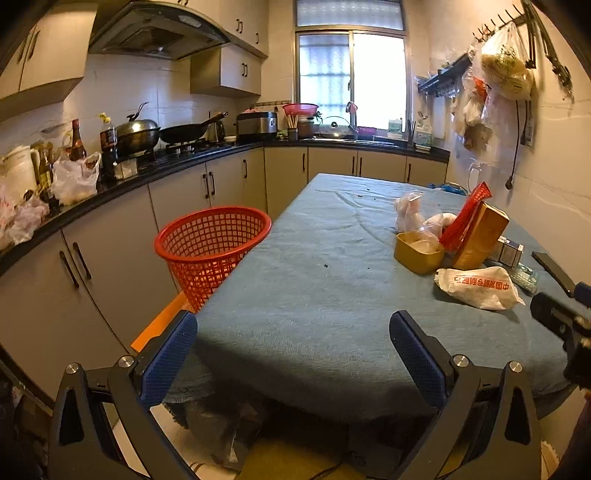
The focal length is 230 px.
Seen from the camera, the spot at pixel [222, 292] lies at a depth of 9 inches.
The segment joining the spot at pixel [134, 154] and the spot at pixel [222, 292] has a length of 42 inches.
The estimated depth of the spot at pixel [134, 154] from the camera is 33 inches.
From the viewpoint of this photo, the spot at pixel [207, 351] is 7 inches away.
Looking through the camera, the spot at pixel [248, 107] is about 79 inches away.
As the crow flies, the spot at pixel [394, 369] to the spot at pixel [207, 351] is 6 inches.
